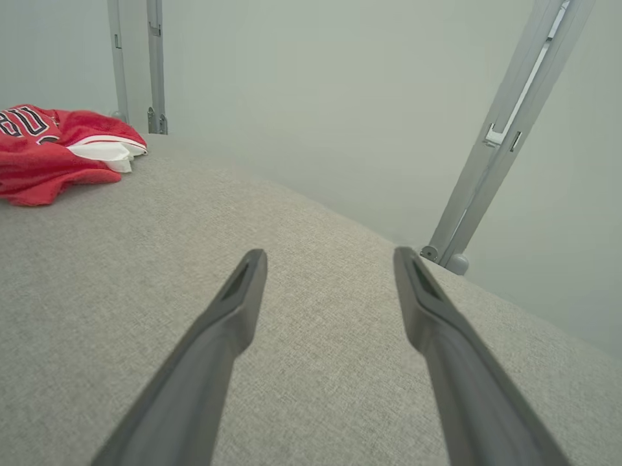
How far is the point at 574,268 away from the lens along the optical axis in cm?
48.7

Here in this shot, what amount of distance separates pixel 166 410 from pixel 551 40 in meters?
0.574

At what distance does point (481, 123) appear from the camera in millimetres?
490

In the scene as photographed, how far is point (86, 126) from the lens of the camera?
1.329 ft

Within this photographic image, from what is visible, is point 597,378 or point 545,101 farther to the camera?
point 545,101

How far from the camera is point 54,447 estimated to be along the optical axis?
0.158m

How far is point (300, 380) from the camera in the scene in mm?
207

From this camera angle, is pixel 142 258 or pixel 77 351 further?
pixel 142 258

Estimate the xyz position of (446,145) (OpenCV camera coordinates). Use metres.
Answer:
(0.227, -0.148, 0.530)

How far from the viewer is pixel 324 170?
678 mm

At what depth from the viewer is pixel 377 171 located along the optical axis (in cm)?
61.4

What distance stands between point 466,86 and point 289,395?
0.503 metres

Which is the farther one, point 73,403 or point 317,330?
point 317,330

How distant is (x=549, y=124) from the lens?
0.443 meters

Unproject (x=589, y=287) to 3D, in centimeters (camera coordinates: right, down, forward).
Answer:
(44.0, 8.7, 48.4)

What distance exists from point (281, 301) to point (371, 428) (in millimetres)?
111

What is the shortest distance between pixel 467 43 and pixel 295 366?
51.0 cm

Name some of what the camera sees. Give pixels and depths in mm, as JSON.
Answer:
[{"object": "garment", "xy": [34, 152], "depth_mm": 325}]
